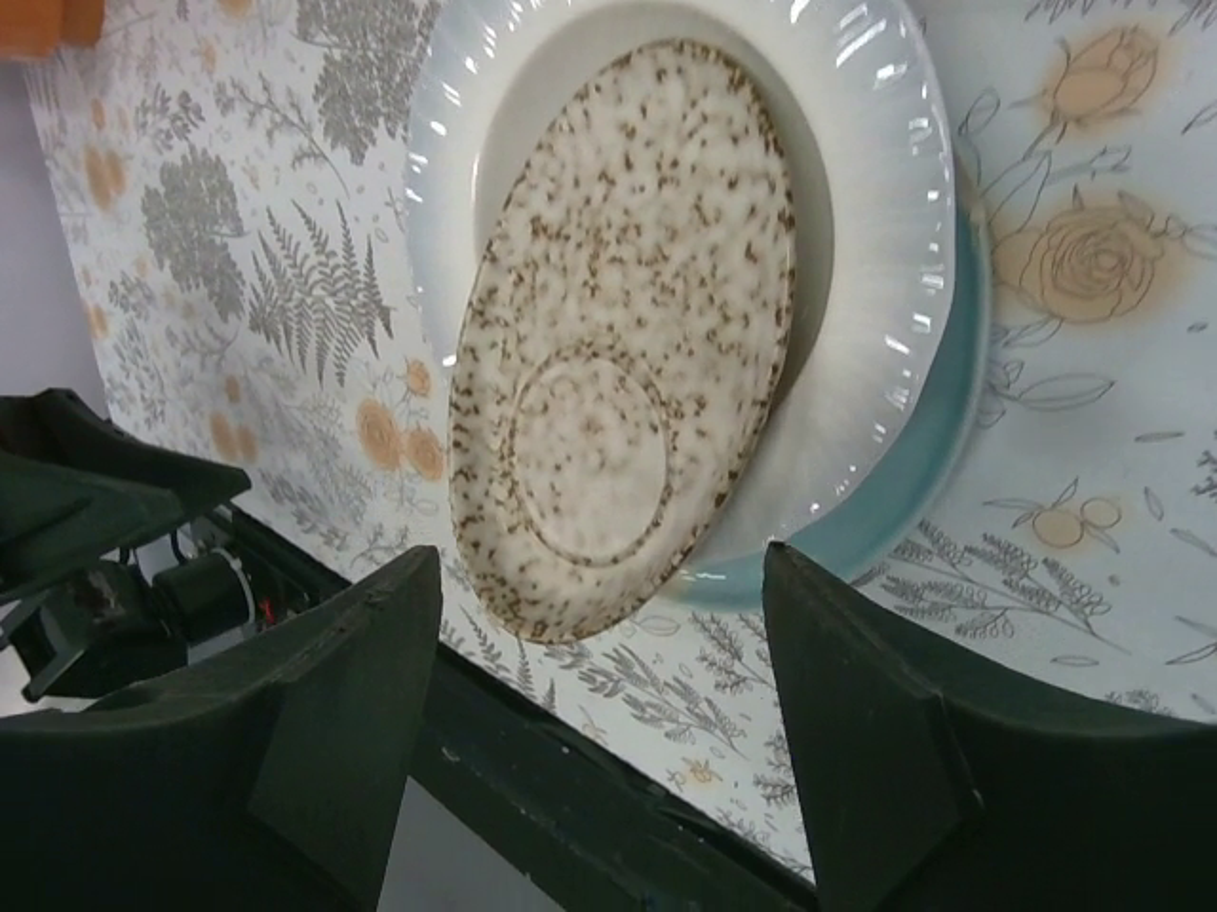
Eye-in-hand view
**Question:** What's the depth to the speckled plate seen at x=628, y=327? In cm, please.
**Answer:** 21.7 centimetres, roughly.

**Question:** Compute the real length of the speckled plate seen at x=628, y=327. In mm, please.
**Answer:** It measures roughly 169 millimetres.

